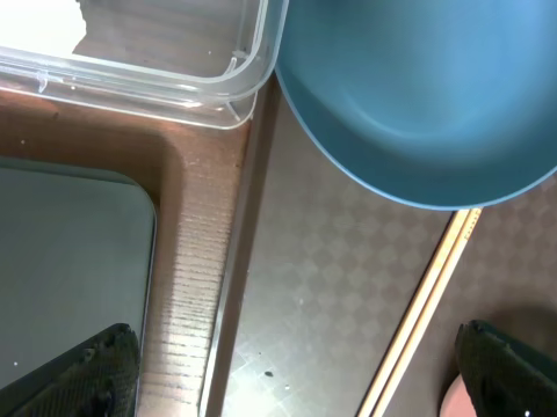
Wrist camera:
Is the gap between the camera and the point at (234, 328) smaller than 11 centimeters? No
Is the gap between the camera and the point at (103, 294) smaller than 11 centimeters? No
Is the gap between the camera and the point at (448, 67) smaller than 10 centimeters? No
